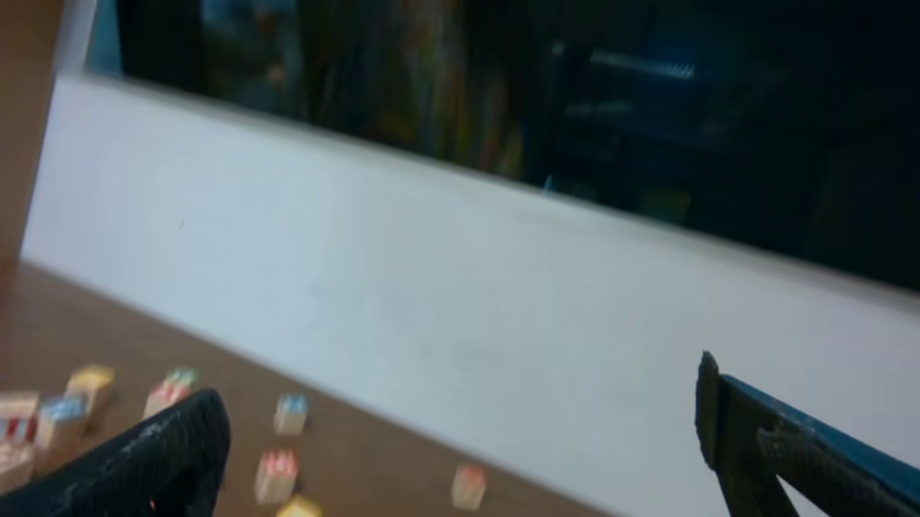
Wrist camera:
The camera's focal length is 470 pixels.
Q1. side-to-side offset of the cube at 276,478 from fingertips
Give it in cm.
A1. left: 17.4 centimetres

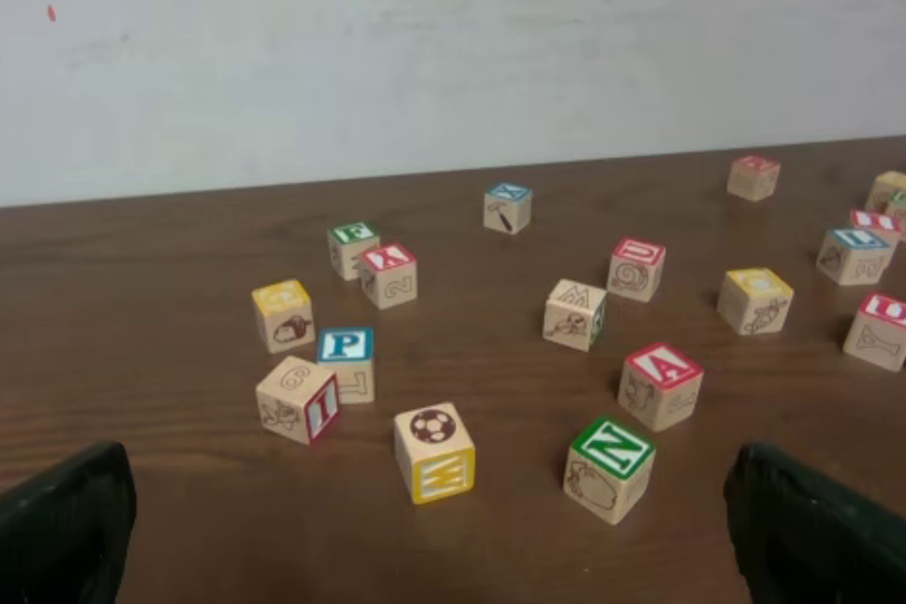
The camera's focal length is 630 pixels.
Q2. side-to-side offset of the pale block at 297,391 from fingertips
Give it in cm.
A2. left: 6.3 centimetres

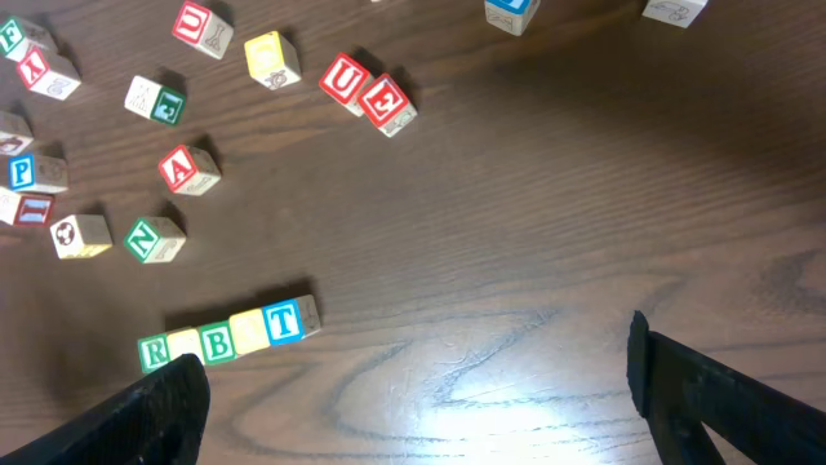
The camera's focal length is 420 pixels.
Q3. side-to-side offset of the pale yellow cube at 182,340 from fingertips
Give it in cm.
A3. left: 18.2 centimetres

